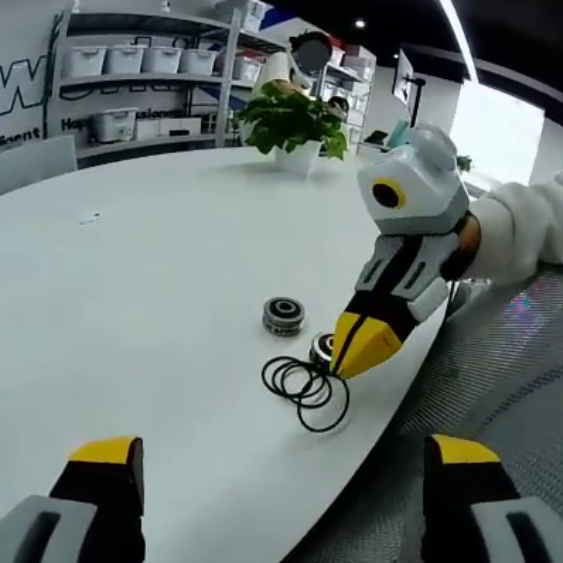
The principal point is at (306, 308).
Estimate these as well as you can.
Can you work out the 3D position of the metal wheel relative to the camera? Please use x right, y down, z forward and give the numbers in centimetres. (-1.0, 1.1, 29.0)
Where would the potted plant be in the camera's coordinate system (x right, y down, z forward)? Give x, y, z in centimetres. (0.2, -55.4, 78.9)
